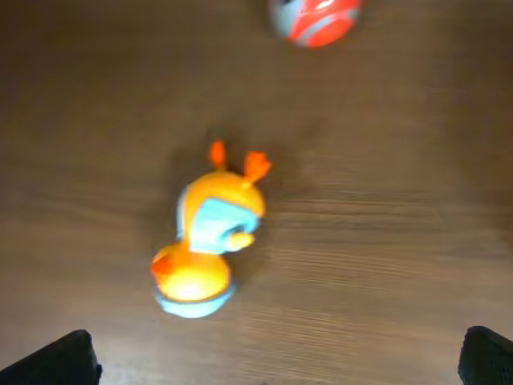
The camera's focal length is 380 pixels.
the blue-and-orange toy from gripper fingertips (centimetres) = 15.9
